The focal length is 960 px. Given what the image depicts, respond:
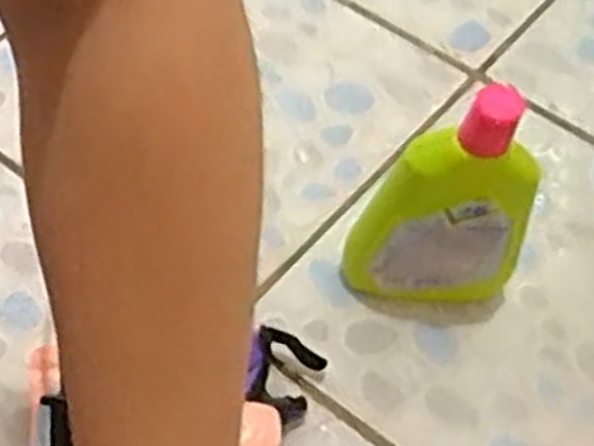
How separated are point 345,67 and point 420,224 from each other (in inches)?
8.46

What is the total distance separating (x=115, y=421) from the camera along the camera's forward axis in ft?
1.065

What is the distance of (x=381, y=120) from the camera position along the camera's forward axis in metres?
0.759

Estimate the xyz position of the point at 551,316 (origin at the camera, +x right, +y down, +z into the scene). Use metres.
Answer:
(0.159, 0.062, 0.657)

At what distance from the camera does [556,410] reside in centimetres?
61.9

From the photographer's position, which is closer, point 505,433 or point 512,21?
point 505,433

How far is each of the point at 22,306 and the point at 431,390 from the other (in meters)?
0.266

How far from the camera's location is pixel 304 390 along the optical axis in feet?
1.975

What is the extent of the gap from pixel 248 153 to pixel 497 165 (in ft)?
0.879

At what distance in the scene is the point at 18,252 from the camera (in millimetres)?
637

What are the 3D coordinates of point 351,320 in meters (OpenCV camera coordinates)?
(0.033, 0.063, 0.635)

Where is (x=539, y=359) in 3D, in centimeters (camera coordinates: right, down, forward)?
(14.9, 8.8, 64.2)

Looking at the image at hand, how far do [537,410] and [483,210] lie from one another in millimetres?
135

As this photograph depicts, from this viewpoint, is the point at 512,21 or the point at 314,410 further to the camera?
the point at 512,21

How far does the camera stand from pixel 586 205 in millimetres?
716

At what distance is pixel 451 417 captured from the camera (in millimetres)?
604

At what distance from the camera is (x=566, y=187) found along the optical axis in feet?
2.380

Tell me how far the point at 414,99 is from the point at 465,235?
0.651 feet

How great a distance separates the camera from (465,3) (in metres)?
0.847

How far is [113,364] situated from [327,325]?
1.063 ft
